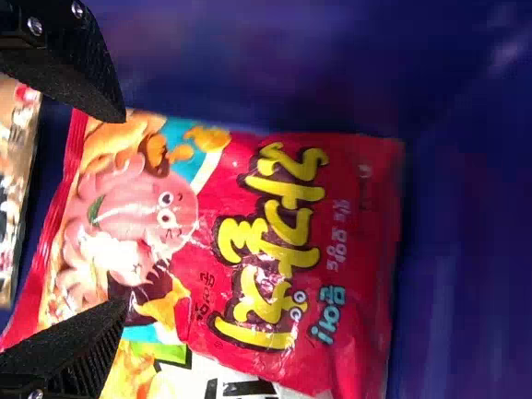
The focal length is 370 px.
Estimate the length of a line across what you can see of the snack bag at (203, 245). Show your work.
Actual size ≈ 22.1 cm
Edge pixels: (50, 212), (390, 286)
Apparent size = √((390 − 50)² + (286 − 212)²) = 348 px
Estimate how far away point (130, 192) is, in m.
0.214
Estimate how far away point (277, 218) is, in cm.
21.2
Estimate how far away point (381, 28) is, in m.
0.169
